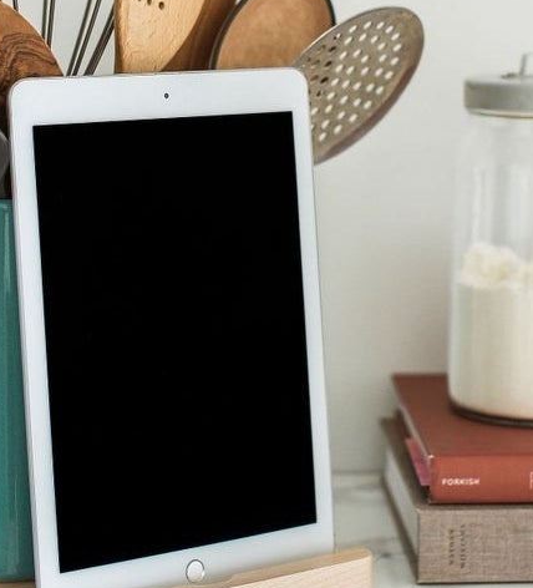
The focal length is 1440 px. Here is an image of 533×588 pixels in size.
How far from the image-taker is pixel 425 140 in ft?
3.50

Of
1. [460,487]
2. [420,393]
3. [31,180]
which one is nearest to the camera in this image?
[31,180]

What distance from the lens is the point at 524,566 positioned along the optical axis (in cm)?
87

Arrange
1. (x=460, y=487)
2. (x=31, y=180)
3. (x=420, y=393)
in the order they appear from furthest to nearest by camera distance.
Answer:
(x=420, y=393) → (x=460, y=487) → (x=31, y=180)

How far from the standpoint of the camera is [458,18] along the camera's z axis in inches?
41.3

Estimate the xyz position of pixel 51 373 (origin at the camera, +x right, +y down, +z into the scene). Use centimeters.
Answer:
(-11, 4, 73)

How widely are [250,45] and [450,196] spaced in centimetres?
28

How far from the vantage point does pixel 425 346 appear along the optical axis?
1095mm

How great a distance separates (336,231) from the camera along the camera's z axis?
107 centimetres

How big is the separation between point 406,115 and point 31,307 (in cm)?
43

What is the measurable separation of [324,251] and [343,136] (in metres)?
0.19

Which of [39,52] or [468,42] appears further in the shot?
[468,42]

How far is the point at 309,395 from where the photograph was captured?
82 cm

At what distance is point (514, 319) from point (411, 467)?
0.39 feet

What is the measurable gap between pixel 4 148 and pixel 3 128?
2.6 inches

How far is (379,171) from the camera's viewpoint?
42.0 inches

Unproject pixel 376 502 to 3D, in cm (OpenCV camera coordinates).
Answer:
(8, 15, 103)

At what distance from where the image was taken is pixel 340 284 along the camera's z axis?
1082 millimetres

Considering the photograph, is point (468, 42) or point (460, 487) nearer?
point (460, 487)

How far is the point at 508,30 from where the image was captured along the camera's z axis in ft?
3.46

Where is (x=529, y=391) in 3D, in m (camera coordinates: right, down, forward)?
(0.17, 0.06, 0.95)

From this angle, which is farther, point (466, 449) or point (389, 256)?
point (389, 256)

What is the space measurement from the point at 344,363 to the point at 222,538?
33 cm
